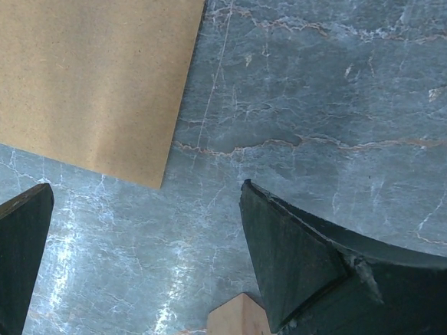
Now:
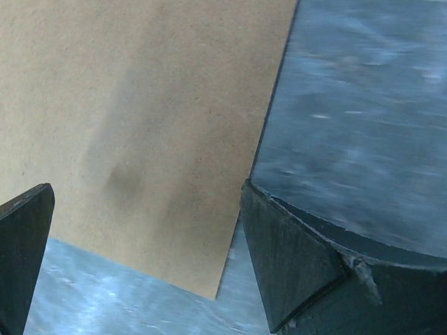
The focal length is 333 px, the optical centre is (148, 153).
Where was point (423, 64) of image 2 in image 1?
out of view
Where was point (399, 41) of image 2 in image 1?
out of view
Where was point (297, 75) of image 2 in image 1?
out of view
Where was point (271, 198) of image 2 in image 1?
on the gripper
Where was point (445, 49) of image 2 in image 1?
out of view
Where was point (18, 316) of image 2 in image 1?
on the gripper
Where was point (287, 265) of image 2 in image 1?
on the gripper
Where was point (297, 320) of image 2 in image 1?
on the gripper
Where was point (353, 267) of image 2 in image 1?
on the gripper
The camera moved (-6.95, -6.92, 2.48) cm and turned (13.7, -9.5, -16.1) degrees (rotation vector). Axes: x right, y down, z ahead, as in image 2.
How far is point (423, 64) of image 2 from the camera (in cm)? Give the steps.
Match in image 1: out of view, so can't triangulate
Depth by eye ≈ 11.9 cm
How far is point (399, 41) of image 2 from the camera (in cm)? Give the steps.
Match in image 1: out of view, so can't triangulate
Depth by eye ≈ 12.2 cm
